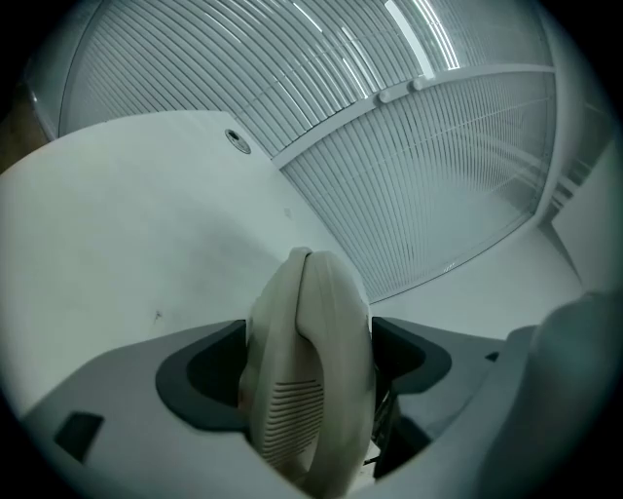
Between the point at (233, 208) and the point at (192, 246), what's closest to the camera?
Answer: the point at (192, 246)
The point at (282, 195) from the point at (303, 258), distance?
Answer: 24.7 cm
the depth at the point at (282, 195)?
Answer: 31.3 cm
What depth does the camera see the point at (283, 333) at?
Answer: 8.3 cm
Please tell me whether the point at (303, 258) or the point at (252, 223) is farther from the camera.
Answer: the point at (252, 223)
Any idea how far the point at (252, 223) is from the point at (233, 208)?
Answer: 3.2 cm
